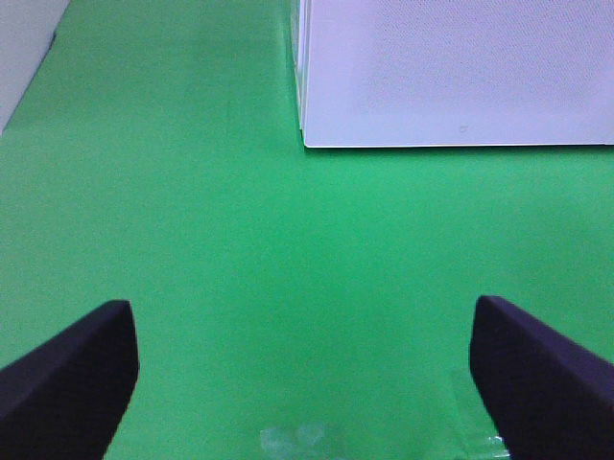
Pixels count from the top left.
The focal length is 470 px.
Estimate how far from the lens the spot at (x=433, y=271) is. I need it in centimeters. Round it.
around 44 cm

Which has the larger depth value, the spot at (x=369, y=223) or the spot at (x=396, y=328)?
the spot at (x=369, y=223)

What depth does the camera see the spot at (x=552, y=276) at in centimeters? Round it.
around 44 cm

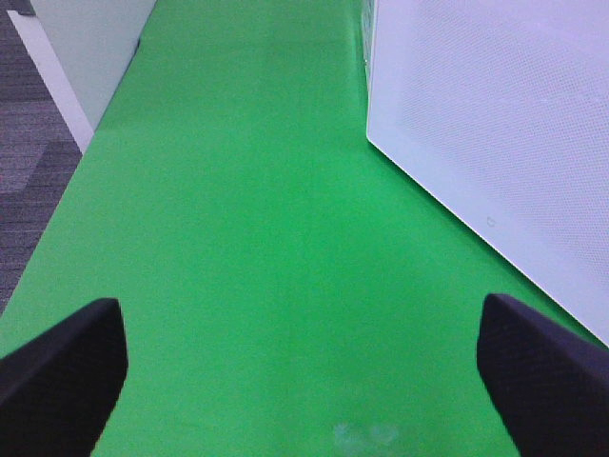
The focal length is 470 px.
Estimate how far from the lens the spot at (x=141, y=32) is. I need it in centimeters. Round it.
around 71 cm

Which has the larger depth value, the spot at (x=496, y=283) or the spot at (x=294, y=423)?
the spot at (x=496, y=283)

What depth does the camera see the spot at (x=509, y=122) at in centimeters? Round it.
around 34 cm

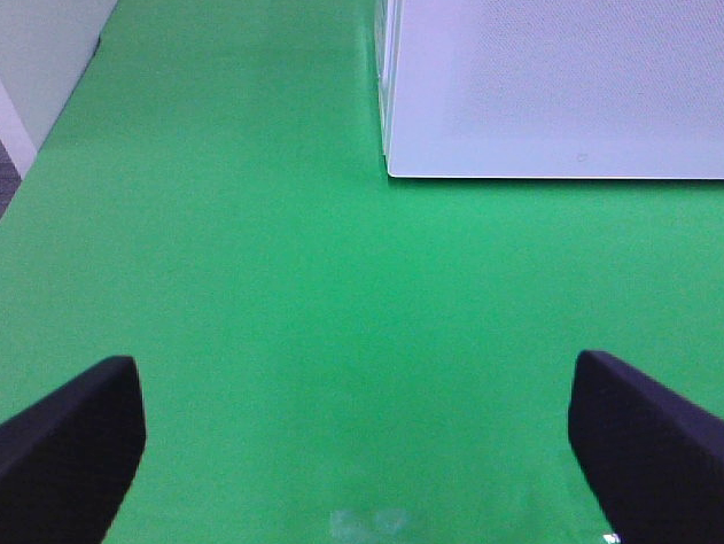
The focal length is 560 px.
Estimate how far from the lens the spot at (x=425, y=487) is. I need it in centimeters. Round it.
around 35 cm

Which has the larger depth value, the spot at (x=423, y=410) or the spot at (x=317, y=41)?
the spot at (x=317, y=41)

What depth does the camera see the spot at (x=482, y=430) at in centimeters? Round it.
around 38 cm

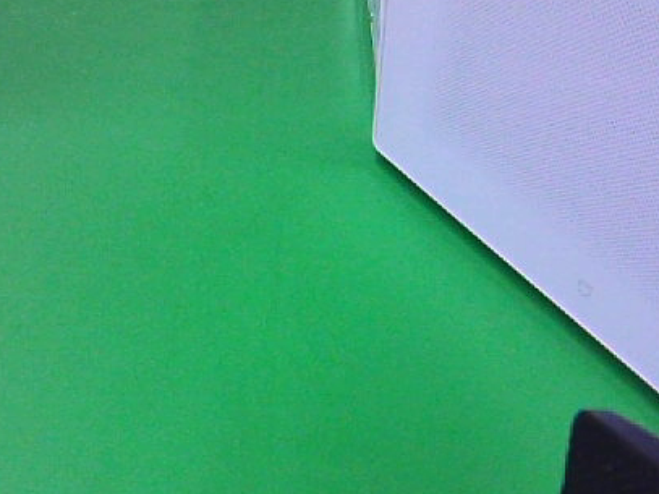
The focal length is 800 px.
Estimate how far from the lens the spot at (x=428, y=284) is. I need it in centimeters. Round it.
around 46 cm

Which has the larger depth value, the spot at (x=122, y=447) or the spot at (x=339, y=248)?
the spot at (x=339, y=248)

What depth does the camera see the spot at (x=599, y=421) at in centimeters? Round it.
around 12 cm

